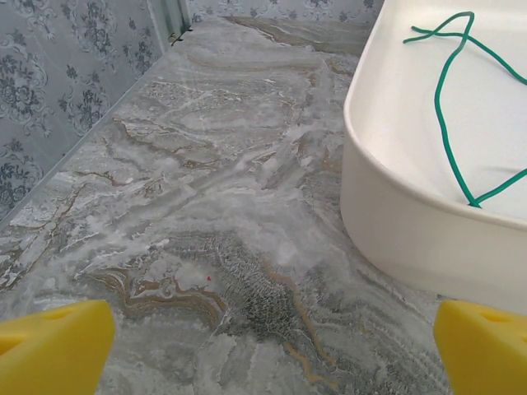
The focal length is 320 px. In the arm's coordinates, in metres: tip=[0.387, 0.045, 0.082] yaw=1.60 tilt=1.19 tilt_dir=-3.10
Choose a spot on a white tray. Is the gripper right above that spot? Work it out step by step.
White tray: pixel (410, 221)
Going straight down, the gripper lands at: (278, 378)
Error right in the image: about 0.050 m
Error up in the image: about 0.036 m
Image right, in the arm's axes = (cos(yaw), sin(yaw)) = (cos(1.60), sin(1.60)) = (-0.029, 1.000)
Image up, in the arm's axes = (-sin(yaw), cos(yaw)) = (-1.000, -0.029)
Move = error right * image right + error up * image up = 0.050 * (-0.029, 1.000) + 0.036 * (-1.000, -0.029) = (-0.037, 0.049) m
Target = tip + move = (0.387, 0.045) + (-0.037, 0.049) = (0.350, 0.094) m
Length of the move = sqrt((-0.037)^2 + 0.049^2) = 0.061 m
Lined up (within 0.02 m)? 0.061 >= 0.02, so no
